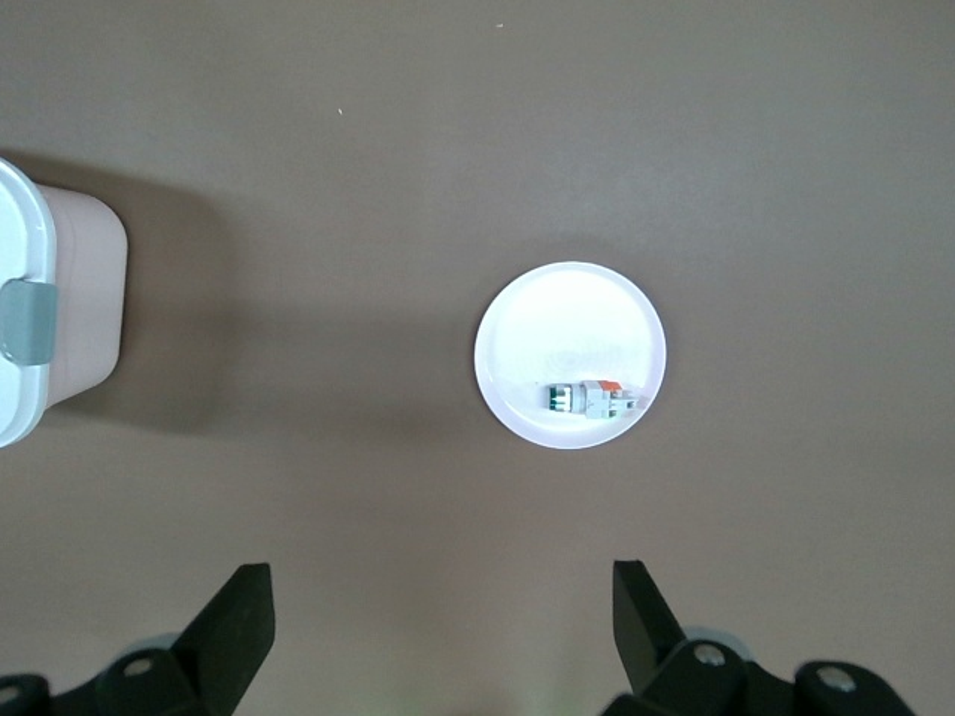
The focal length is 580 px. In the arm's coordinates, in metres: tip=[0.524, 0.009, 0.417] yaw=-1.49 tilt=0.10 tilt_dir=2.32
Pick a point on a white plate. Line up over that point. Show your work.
White plate: at (572, 321)
Going straight down, the gripper lands at: (498, 346)
Offset right in the image ≈ 0.072 m
Offset up in the image ≈ 0.024 m
Image right, in the arm's axes = (cos(yaw), sin(yaw)) = (cos(-1.49), sin(-1.49)) = (0.081, -0.997)
Image up, in the arm's axes = (-sin(yaw), cos(yaw)) = (0.997, 0.081)
Move = offset right × image right + offset up × image up = 0.072 × (0.081, -0.997) + 0.024 × (0.997, 0.081) = (0.030, -0.070) m
New position = tip + move = (0.524, 0.009) + (0.030, -0.070) = (0.554, -0.061) m
Distance to move = √(0.030² + (-0.070)²) = 0.076 m
Lined up before the move (within 0.02 m)? 0.076 ≥ 0.02, so no
